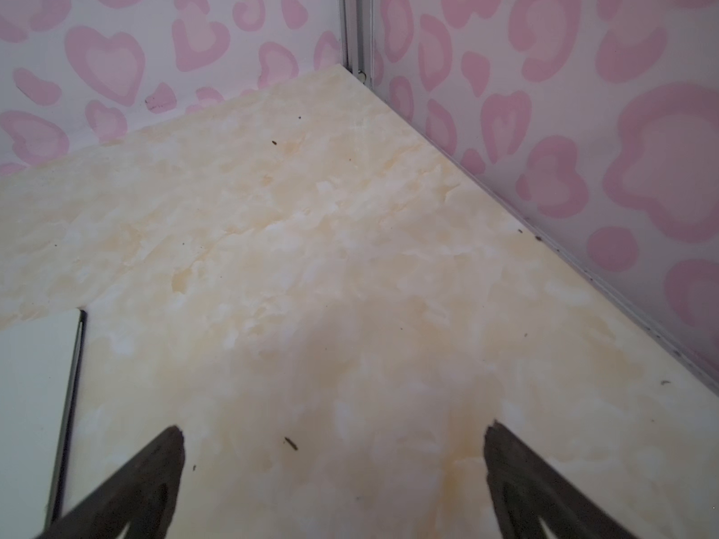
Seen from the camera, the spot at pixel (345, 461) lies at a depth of 6 inches.
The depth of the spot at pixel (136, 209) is 10 inches.
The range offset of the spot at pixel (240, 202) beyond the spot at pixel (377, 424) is 4 inches.
